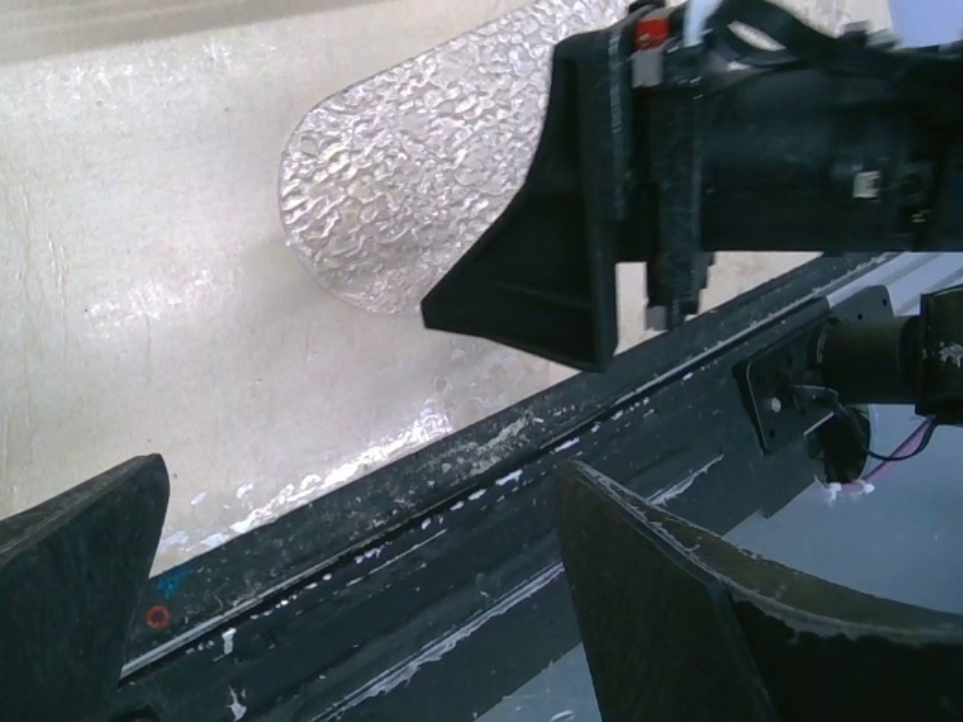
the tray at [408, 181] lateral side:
Right.
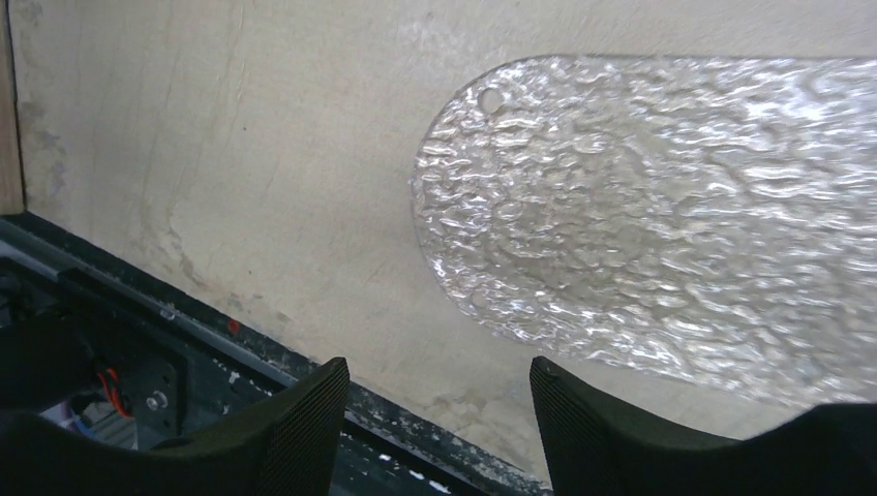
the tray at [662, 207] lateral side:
Right.
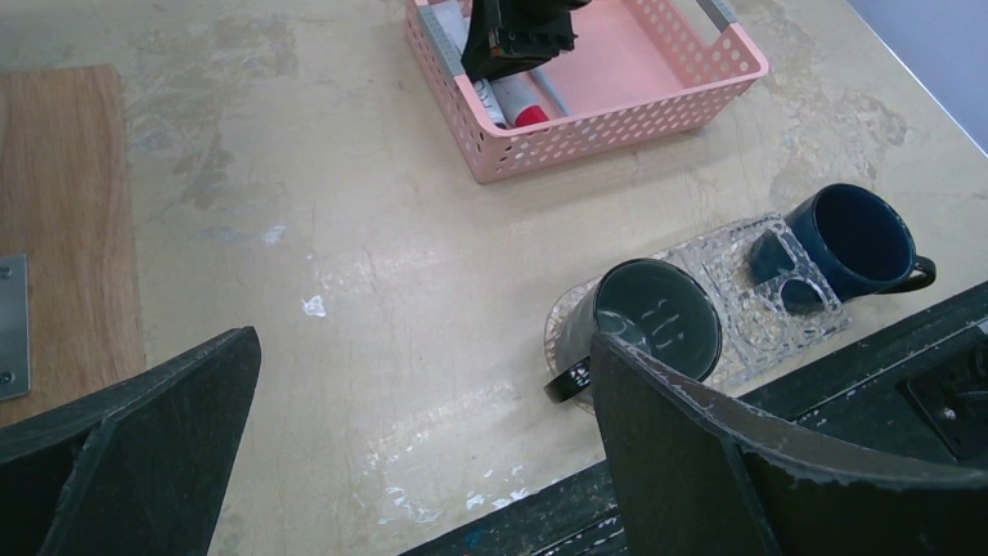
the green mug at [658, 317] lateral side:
Right.
